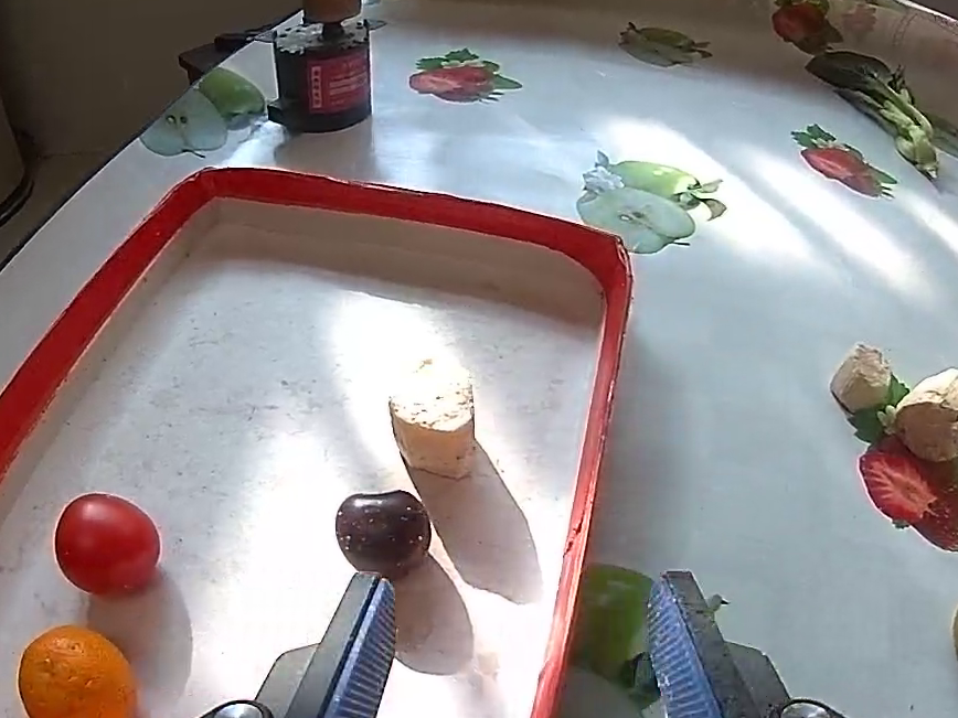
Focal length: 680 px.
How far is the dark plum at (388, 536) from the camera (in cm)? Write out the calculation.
Physical size ≈ 2.8 cm
Edge pixels: (337, 541), (432, 533)
Size in the image = √((432 − 337)² + (541 − 533)²) = 95 px
Depth = focal length × physical size ÷ size in the image = 680 × 2.8 ÷ 95 = 20.0 cm
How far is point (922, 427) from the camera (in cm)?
24.6
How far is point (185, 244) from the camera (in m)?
0.286
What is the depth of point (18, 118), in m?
1.531
